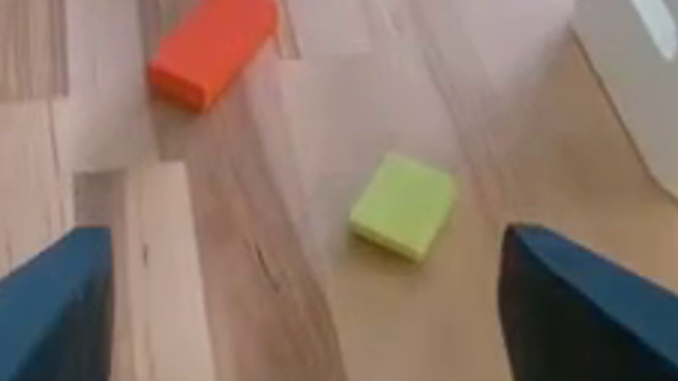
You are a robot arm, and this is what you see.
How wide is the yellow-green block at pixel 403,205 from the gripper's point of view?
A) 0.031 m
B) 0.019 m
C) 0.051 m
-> A) 0.031 m
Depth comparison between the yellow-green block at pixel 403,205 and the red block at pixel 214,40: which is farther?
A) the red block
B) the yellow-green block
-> A) the red block
